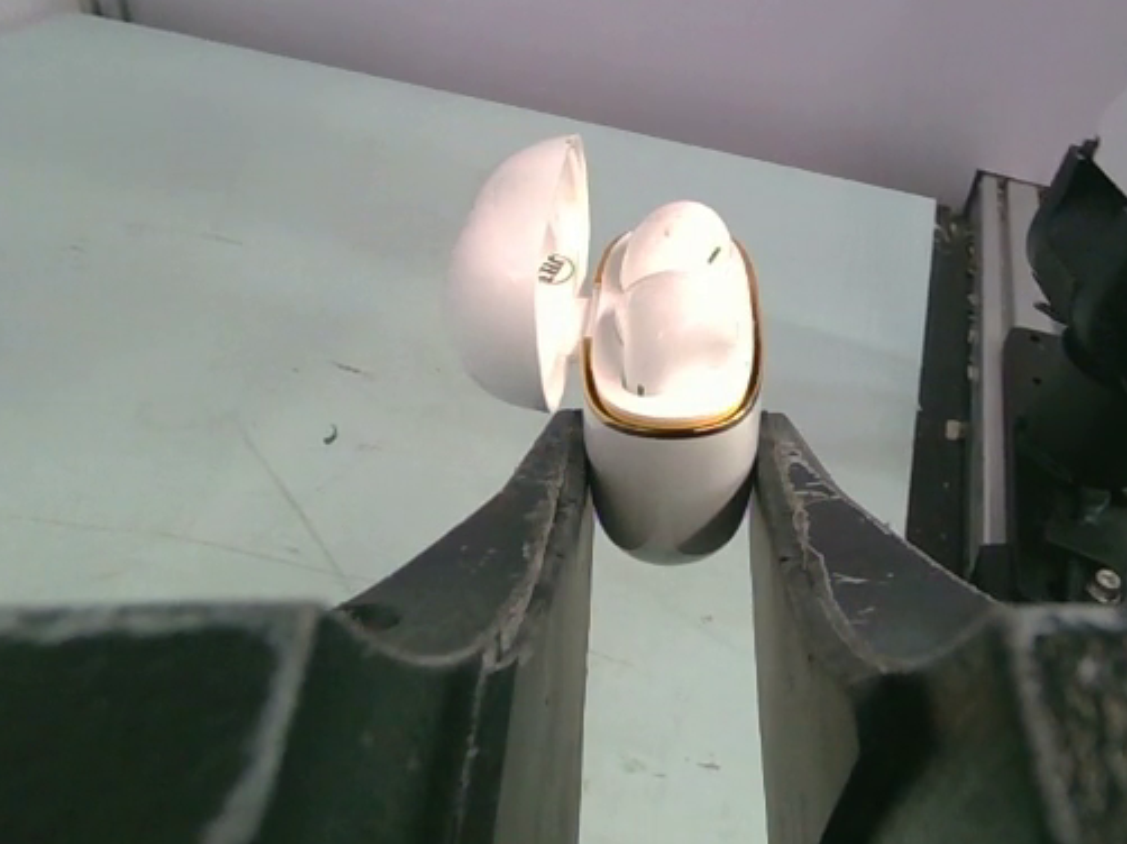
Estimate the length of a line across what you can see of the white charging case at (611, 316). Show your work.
Real size ≈ 5.0 cm
Edge pixels: (489, 176), (749, 474)
Size in pixels = sqrt((749 - 489)^2 + (474 - 176)^2) = 395 px
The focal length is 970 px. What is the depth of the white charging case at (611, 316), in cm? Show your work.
Distance = focal length * real size / size in pixels = 970 * 5.0 / 395 = 12.3 cm
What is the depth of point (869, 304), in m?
0.561
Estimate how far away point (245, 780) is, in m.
0.034
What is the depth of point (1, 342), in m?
0.444
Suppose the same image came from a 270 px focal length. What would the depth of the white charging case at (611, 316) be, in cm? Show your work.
Distance = focal length * real size / size in pixels = 270 * 5.0 / 395 = 3.4 cm
